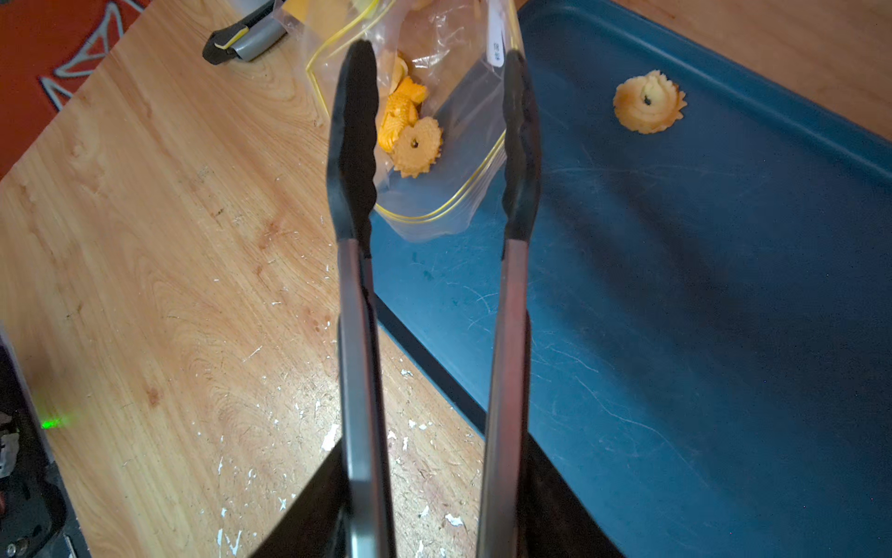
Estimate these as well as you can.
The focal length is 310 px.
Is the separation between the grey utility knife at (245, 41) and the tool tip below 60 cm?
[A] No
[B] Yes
B
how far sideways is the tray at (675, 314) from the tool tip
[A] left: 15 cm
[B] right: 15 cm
B
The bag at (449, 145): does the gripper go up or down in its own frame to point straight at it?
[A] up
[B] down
A
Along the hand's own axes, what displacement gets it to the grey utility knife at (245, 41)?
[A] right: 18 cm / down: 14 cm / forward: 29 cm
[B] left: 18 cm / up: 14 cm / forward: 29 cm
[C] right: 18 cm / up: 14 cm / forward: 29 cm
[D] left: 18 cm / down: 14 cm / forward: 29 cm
B
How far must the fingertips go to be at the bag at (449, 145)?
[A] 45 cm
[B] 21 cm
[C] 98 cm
B
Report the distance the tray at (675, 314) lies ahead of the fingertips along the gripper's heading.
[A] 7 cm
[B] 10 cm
B
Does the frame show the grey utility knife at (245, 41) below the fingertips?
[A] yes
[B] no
B
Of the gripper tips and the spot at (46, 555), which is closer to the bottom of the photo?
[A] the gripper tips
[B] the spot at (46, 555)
B
